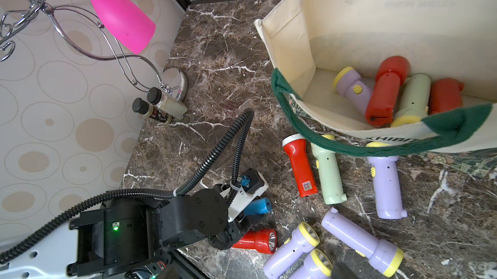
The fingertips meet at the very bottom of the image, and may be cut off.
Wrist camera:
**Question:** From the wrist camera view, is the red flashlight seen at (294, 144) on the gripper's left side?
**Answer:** No

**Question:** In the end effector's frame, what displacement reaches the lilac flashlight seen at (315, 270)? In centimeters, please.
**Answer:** Right: 10.2 cm, then down: 20.8 cm, then forward: 15.6 cm

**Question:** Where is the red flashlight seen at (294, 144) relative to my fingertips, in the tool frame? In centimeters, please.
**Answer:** Right: 7.7 cm, then down: 4.8 cm, then forward: 29.9 cm

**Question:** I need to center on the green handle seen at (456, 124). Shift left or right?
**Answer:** Right

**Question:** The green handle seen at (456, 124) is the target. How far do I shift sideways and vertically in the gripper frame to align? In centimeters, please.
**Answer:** Right: 14.7 cm, then up: 5.0 cm

